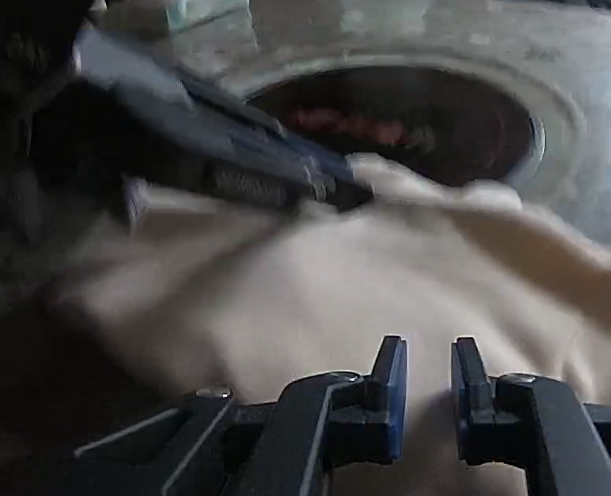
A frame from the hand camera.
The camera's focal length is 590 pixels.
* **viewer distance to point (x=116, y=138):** 18.6 centimetres
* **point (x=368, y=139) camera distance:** 38.0 centimetres
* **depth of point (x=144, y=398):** 23.3 centimetres
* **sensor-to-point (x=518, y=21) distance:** 54.2 centimetres
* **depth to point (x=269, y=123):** 28.1 centimetres
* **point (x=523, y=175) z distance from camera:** 32.0 centimetres
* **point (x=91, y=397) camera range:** 23.7 centimetres
